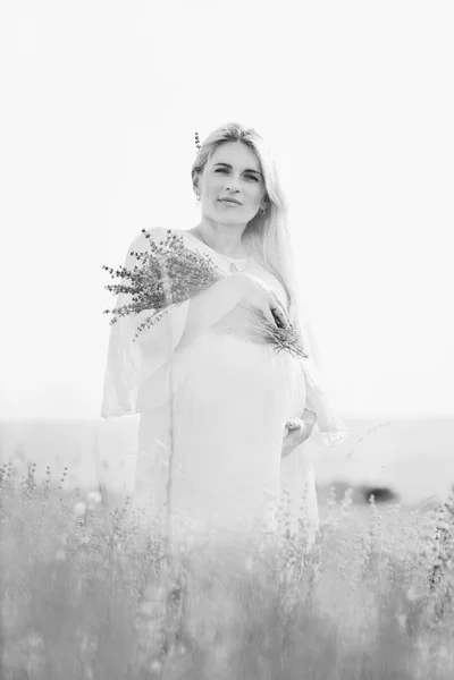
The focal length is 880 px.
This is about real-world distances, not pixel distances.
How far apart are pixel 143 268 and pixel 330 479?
4.27 ft

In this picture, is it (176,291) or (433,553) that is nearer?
(433,553)

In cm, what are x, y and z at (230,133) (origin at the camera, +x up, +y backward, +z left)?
(104, -438, -2)

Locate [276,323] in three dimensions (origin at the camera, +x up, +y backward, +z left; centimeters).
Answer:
(8, -422, -24)

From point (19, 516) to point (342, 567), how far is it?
1.28 metres

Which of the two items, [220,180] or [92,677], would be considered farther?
[220,180]

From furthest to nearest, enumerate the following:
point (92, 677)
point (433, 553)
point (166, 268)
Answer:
point (166, 268), point (433, 553), point (92, 677)

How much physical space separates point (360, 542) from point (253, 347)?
1169 millimetres

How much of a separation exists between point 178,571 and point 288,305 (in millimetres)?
1843

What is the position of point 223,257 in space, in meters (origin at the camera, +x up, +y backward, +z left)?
(0.41, -4.41, 0.02)

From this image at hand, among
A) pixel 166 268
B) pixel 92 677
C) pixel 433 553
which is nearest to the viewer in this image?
pixel 92 677

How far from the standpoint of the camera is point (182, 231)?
439 centimetres

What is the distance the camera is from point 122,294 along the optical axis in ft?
14.0

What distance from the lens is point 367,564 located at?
3320 mm

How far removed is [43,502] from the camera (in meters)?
3.54

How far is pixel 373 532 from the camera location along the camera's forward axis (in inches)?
133

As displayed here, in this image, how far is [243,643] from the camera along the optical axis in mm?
2838

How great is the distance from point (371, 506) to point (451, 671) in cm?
66

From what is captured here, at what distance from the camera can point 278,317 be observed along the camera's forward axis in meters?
4.19

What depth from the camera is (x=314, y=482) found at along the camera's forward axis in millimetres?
4547

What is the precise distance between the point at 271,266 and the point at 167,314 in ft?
2.57

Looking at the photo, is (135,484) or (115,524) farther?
(135,484)

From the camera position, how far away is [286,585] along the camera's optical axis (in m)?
3.06
